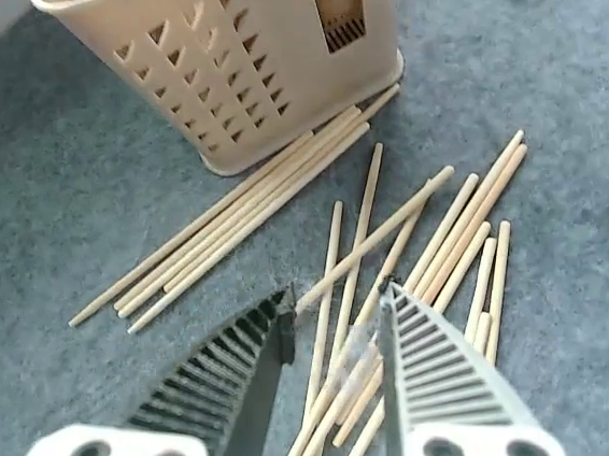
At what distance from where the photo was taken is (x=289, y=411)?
0.858 feet

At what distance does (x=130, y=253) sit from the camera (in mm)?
313

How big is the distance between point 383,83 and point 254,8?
0.120 meters

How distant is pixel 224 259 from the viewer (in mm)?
297

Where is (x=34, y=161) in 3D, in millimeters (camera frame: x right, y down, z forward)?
(-194, -48, 353)

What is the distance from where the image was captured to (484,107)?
288mm

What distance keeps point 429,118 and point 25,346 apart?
289mm

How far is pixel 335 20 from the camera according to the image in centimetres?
24.8

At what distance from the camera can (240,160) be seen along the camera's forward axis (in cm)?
30.6

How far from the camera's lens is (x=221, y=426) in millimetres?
84

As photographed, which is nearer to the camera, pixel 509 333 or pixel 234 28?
pixel 234 28

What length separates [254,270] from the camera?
0.290 metres

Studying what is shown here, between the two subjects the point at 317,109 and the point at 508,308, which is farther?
the point at 317,109

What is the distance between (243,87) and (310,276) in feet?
0.364

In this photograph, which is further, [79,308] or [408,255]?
[79,308]

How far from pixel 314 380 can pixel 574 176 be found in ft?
0.586

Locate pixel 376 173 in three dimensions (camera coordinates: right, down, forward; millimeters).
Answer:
(43, -32, 288)

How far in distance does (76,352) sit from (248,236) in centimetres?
12.6

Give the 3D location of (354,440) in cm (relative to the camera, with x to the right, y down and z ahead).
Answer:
(2.5, 10.8, 25.0)

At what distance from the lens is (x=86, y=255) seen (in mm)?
320

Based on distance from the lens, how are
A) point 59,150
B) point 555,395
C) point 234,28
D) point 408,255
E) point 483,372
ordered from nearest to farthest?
1. point 483,372
2. point 234,28
3. point 555,395
4. point 408,255
5. point 59,150

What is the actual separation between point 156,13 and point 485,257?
0.636 feet

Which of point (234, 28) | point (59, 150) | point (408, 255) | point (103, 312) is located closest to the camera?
point (234, 28)
